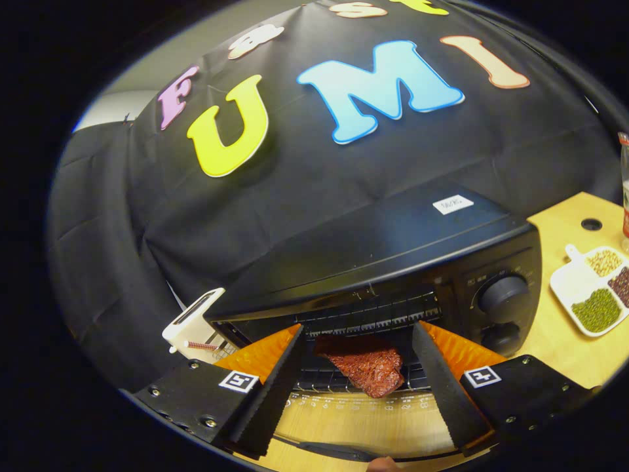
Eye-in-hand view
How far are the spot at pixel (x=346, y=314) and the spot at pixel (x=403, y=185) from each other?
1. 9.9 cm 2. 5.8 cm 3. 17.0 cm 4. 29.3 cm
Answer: 4.
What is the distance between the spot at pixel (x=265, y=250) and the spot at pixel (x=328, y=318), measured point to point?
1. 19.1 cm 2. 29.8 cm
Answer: 2.
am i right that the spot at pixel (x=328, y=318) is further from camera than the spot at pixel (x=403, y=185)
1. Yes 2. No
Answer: 2.
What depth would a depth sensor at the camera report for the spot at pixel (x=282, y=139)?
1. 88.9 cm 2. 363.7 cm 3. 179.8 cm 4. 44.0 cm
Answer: 4.
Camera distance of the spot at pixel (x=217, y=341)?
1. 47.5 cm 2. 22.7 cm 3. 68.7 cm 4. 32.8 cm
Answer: 4.
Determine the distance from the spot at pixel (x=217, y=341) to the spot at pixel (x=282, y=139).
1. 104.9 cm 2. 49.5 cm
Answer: 2.
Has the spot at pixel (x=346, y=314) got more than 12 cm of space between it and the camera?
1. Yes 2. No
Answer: 1.
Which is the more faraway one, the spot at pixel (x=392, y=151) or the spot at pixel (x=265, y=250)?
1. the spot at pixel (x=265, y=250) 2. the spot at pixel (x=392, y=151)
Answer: 1.
